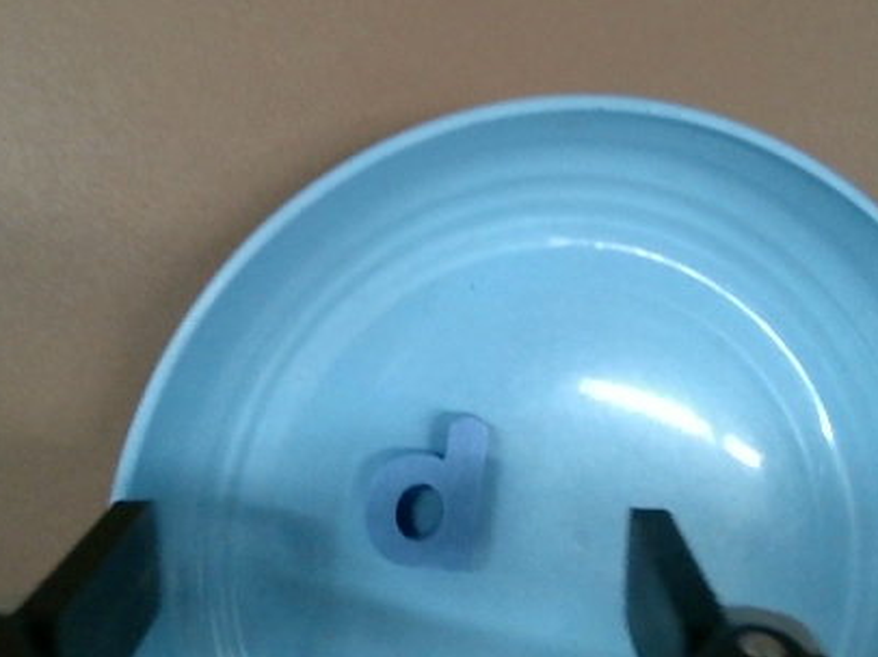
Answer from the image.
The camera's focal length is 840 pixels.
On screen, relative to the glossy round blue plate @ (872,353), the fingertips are lower.
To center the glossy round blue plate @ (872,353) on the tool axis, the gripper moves 0.110 m to the right and 0.032 m up.
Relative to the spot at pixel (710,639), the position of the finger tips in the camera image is higher.
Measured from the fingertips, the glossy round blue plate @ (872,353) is 0.119 m away.
